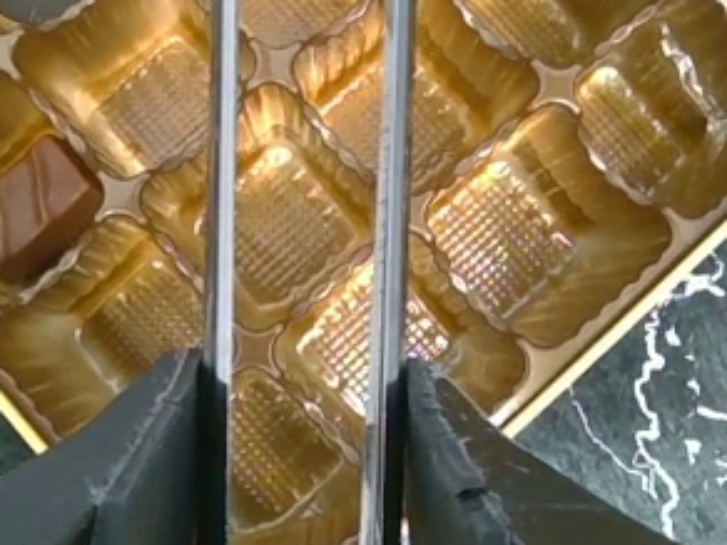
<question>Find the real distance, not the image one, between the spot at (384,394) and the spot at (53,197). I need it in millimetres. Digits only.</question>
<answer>129</answer>
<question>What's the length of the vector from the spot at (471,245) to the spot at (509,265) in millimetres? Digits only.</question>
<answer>11</answer>
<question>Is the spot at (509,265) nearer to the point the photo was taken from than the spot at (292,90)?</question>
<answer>No</answer>
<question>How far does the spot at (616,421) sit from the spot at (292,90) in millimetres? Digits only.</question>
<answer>124</answer>
